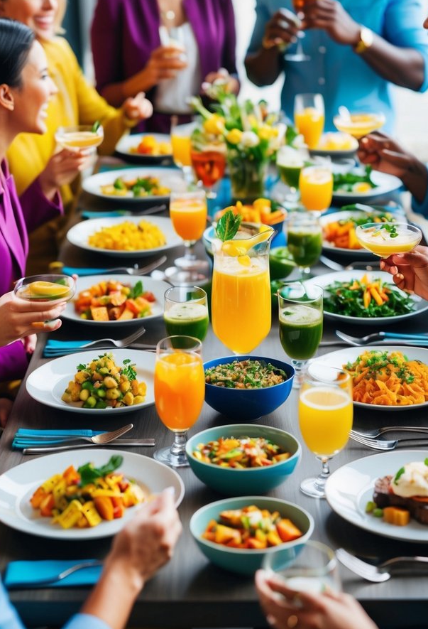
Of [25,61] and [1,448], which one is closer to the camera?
[1,448]

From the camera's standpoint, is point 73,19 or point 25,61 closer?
point 25,61

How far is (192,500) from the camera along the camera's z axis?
145 cm

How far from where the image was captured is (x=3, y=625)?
107 centimetres

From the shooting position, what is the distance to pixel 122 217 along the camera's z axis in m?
2.74

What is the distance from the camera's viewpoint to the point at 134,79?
365 centimetres

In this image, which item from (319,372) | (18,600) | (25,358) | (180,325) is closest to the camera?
(18,600)

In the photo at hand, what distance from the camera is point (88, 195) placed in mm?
3047

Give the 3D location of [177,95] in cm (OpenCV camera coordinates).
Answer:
(-16, -95, 394)

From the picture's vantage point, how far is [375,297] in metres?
2.09

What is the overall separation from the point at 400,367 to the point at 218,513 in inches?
22.6

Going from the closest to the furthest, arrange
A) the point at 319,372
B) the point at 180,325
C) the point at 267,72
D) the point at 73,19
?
the point at 319,372
the point at 180,325
the point at 267,72
the point at 73,19

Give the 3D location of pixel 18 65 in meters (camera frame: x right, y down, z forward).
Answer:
(-0.52, -0.66, 2.41)

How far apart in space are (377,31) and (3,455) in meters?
2.76

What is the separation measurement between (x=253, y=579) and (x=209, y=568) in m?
0.07

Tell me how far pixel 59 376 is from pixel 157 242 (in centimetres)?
82

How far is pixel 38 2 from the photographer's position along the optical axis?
3235mm

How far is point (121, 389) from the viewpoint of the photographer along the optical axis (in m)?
1.73

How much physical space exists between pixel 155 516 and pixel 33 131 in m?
1.56

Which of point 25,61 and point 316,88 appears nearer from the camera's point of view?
point 25,61

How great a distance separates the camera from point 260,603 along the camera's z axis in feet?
4.01

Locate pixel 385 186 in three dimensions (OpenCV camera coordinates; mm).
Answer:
(568, -422, 2987)

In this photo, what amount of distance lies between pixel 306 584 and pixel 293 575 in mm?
19
